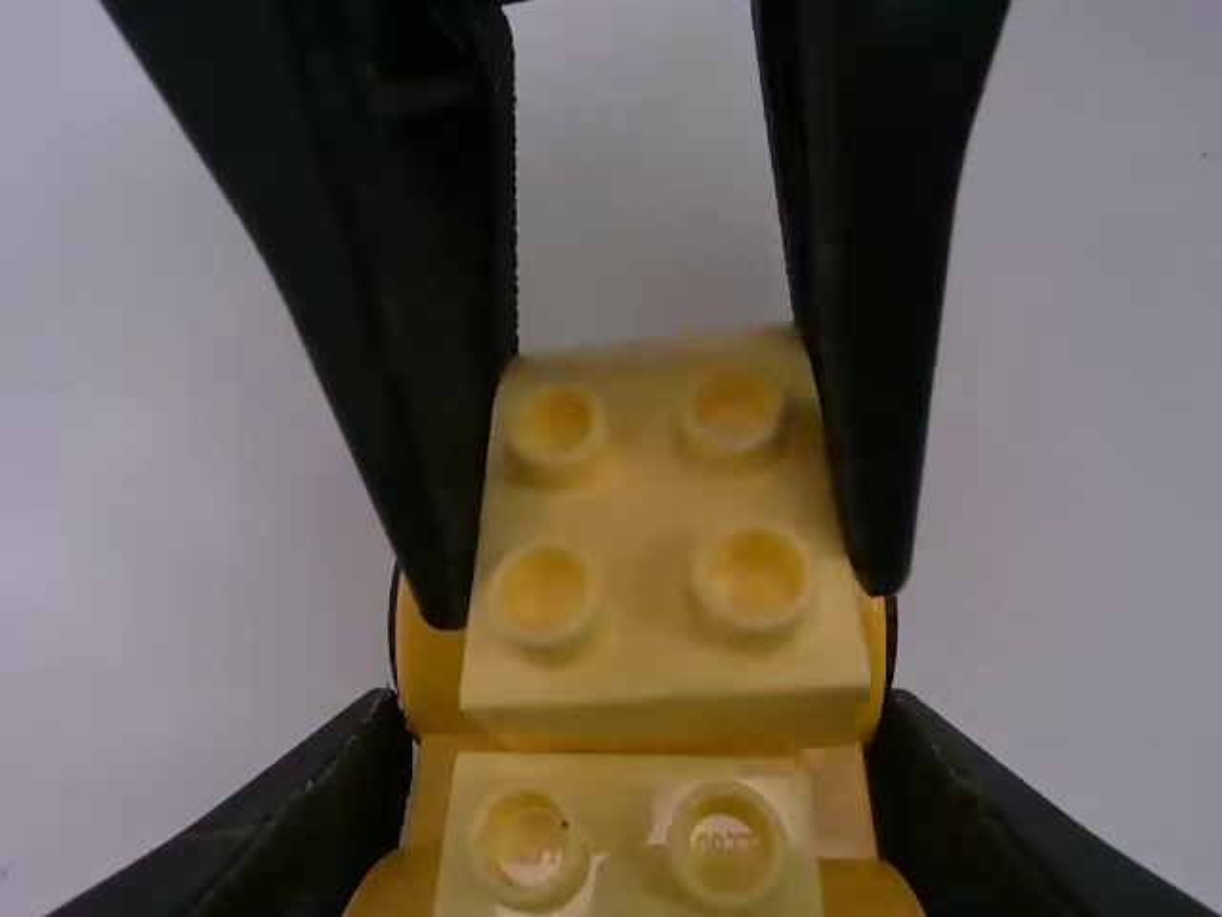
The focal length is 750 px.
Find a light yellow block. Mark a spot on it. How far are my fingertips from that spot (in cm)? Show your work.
Where the fingertips would meet: pixel (631, 736), depth: about 9.5 cm
Light yellow block: pixel (669, 591), depth: about 6.4 cm
Forward = object depth - fingertip depth = 6.4 - 9.5 = -3.1 cm
Right of the fingertips: about 0.3 cm
Down from the fingertips: about -2.4 cm
Straight-line distance = sqrt(forward^2 + right^2 + down^2) = sqrt((-3.1)^2 + 0.3^2 + (-2.4)^2) = 3.9 cm
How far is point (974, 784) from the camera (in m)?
0.067
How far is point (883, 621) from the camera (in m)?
0.080
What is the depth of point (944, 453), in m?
0.130
